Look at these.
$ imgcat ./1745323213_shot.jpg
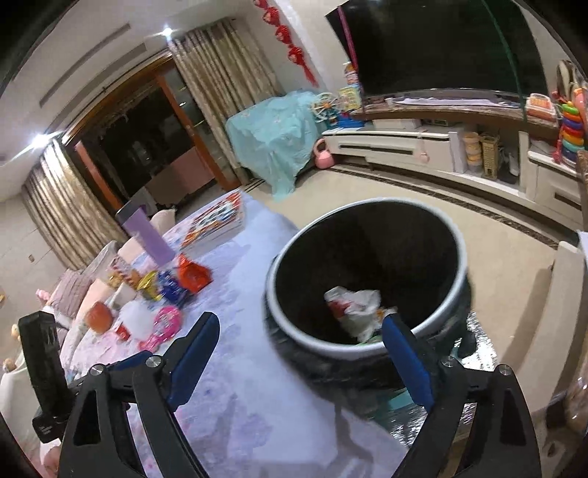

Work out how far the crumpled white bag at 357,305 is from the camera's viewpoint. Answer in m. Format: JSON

{"answer_m": 0.299}

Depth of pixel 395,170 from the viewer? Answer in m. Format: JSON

{"answer_m": 1.337}

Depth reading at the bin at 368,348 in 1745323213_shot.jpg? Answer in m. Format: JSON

{"answer_m": 0.138}

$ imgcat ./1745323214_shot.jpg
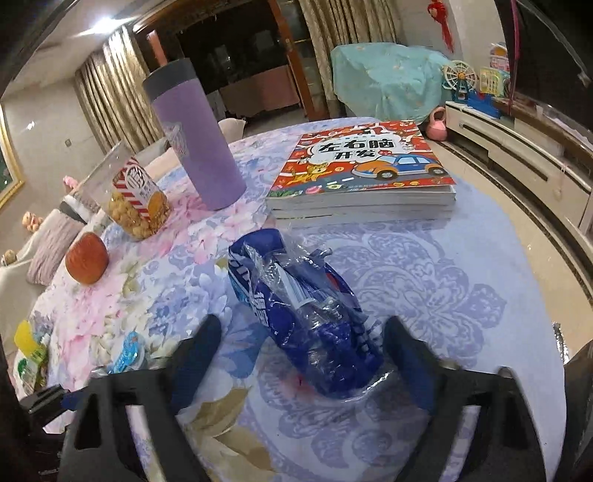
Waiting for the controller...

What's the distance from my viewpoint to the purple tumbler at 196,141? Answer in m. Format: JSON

{"answer_m": 0.212}

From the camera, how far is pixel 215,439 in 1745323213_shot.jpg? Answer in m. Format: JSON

{"answer_m": 0.149}

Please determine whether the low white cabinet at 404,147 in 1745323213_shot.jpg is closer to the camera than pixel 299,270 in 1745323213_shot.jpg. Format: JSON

{"answer": false}

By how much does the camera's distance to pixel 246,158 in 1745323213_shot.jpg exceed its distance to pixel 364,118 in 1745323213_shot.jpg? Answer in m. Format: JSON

{"answer_m": 0.940}

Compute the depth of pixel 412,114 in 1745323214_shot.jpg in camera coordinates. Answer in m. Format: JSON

{"answer_m": 1.197}

